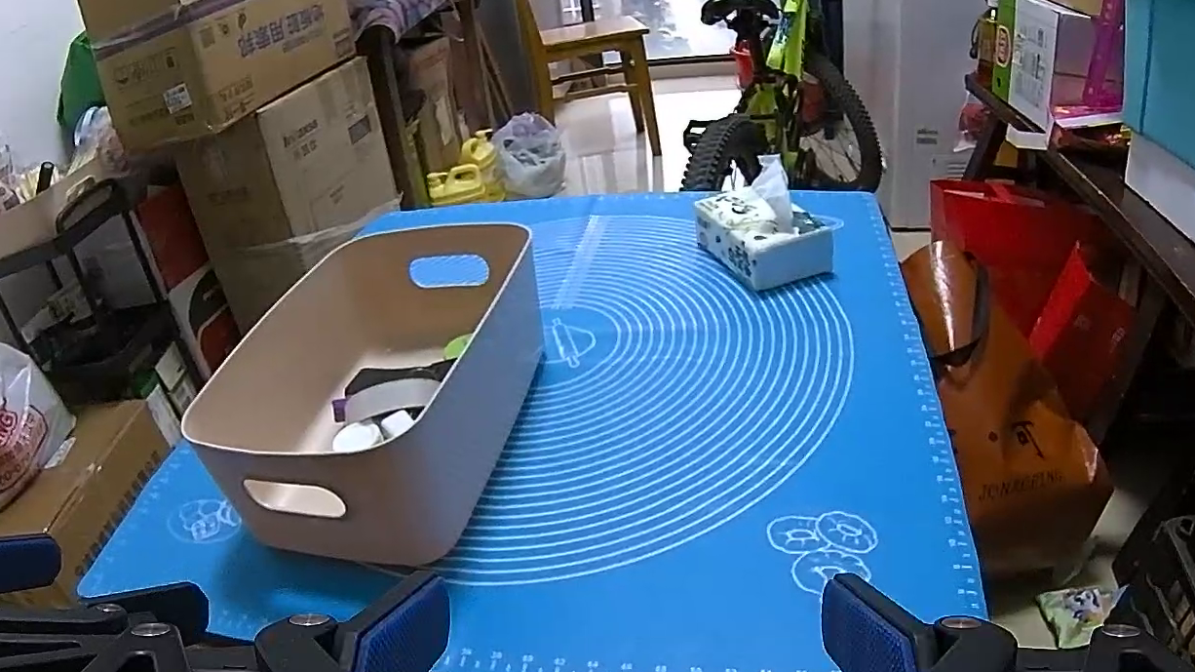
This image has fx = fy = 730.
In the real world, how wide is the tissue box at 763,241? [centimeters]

Looks like 11 centimeters.

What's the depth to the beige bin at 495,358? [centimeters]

Close to 51 centimeters.

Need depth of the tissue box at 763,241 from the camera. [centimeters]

68 centimeters, roughly.

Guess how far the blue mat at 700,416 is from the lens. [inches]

That's 22 inches.

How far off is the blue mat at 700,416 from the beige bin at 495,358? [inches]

It's about 7 inches.

